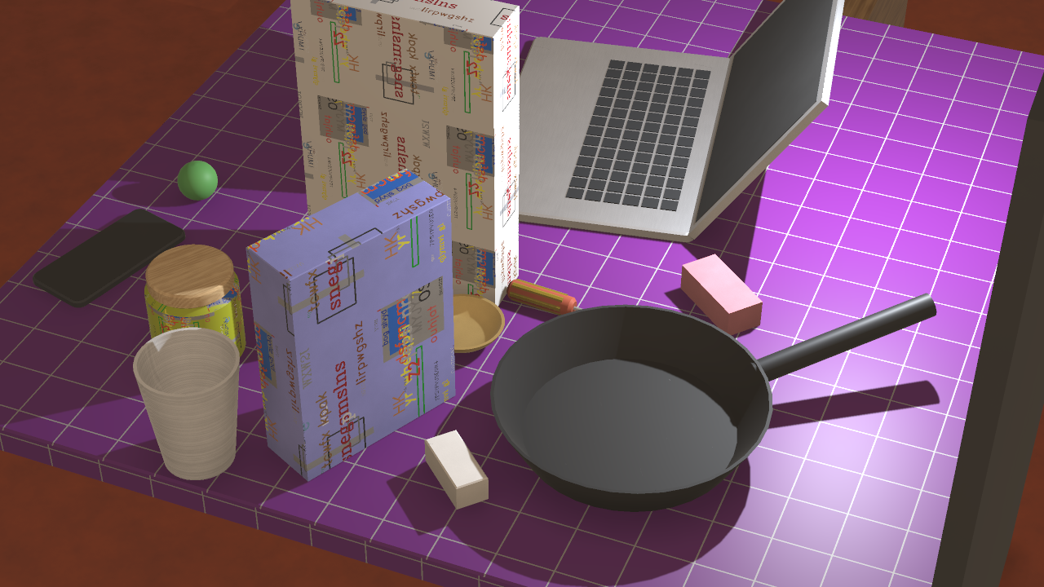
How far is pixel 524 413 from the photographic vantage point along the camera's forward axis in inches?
65.03

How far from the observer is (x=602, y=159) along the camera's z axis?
193.8 cm

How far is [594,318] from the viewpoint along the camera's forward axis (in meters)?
1.70

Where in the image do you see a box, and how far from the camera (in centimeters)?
(418, 115), 166.3 centimeters

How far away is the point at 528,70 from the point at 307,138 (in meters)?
0.41

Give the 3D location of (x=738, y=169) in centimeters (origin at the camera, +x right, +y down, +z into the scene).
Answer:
(20.8, -11.9, 181.9)

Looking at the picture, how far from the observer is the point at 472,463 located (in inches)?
61.88

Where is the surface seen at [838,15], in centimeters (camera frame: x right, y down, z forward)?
(30.6, -26.9, 183.6)

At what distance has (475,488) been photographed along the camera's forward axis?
156.0cm

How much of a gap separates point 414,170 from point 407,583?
96.0cm

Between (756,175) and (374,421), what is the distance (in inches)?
17.46

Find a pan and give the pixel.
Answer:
(651, 399)

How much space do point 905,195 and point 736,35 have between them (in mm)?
341

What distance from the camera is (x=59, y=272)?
1.80 m

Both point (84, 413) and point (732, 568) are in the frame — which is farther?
point (84, 413)

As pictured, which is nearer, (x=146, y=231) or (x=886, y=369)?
(x=886, y=369)

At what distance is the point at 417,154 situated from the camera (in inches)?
66.54

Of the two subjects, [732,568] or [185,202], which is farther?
[185,202]

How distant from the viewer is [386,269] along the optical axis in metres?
1.53
